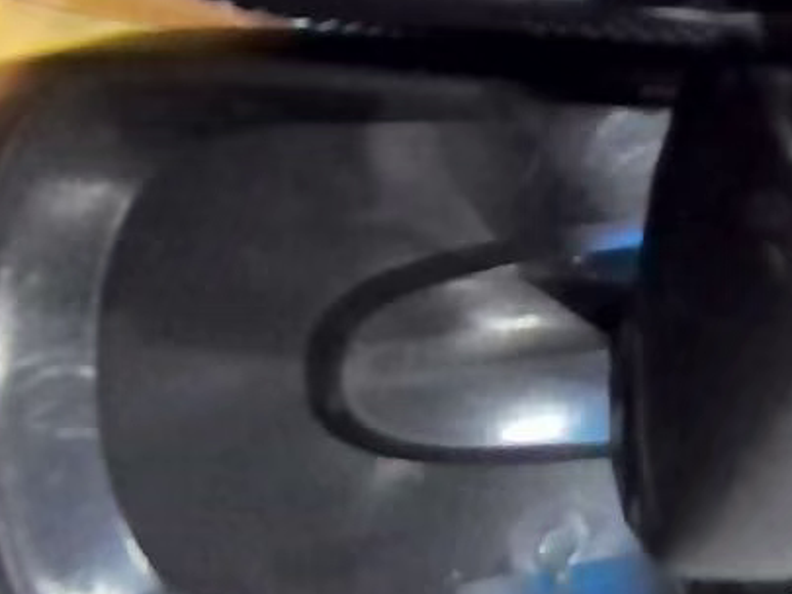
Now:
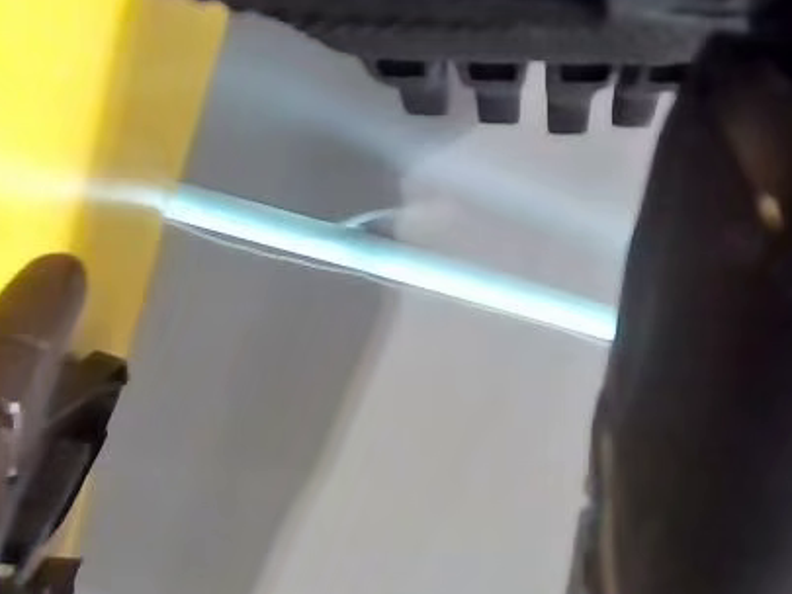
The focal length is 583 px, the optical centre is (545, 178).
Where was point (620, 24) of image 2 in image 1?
on the gripper
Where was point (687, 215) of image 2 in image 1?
on the gripper
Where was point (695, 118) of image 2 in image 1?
on the gripper
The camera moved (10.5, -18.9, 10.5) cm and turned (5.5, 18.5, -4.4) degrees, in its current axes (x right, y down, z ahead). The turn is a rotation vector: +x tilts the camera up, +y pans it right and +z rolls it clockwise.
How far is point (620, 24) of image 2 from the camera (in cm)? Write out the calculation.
In image 1: it moves with the camera, so can't triangulate
Depth by eye ≈ 6.1 cm
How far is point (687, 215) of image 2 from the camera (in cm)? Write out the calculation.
In image 1: it moves with the camera, so can't triangulate
Depth by eye ≈ 6.2 cm
